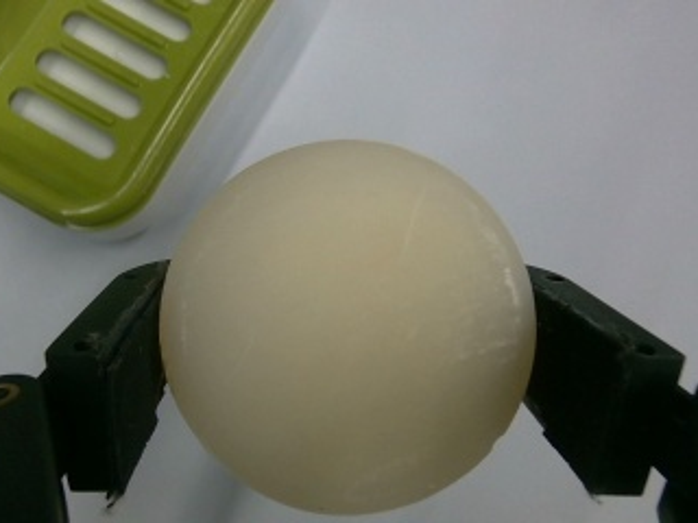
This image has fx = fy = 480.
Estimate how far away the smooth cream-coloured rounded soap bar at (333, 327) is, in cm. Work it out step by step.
Actual span ≈ 6.2 cm
Edges: (162, 327), (533, 327)
Span in pixels = 533 − 162 = 371 px
Depth = focal length × actual span ÷ span in pixels = 480 × 6.2 ÷ 371 = 8.0 cm
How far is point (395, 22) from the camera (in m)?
0.191
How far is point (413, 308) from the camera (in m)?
0.074
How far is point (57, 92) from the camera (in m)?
0.171
